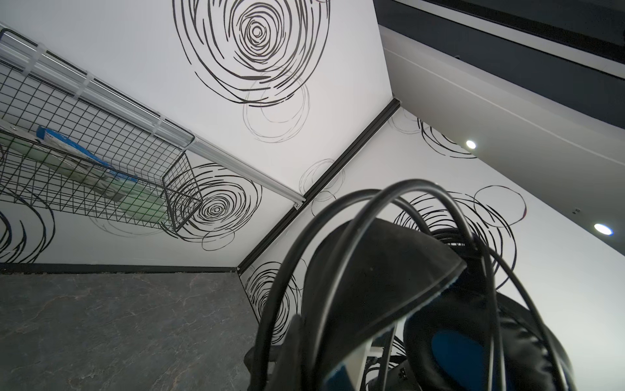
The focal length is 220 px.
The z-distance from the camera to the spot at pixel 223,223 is 31 inches.
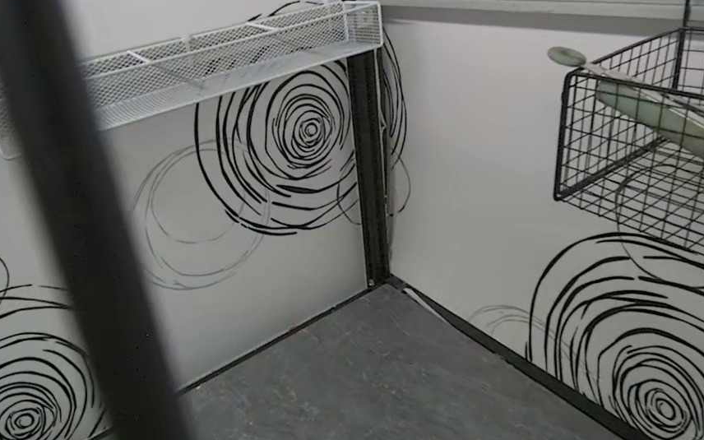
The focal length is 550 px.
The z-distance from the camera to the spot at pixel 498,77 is 26 inches.
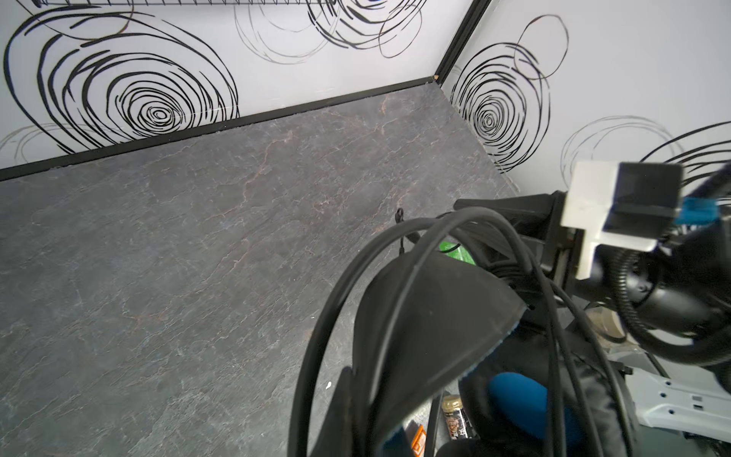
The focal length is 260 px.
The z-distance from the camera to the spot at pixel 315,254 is 20 inches.
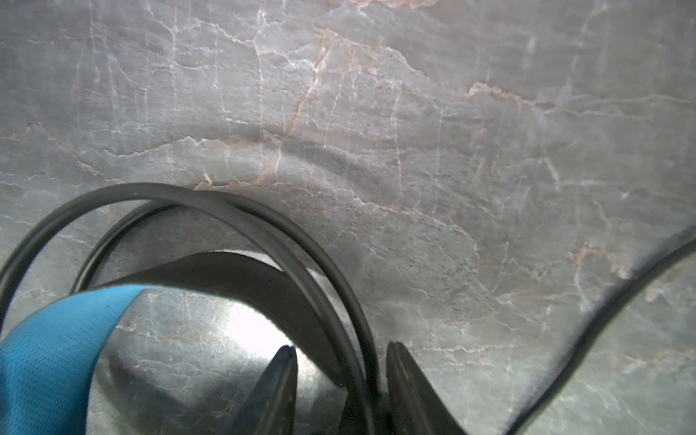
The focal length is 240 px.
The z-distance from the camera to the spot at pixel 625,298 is 4 inches.
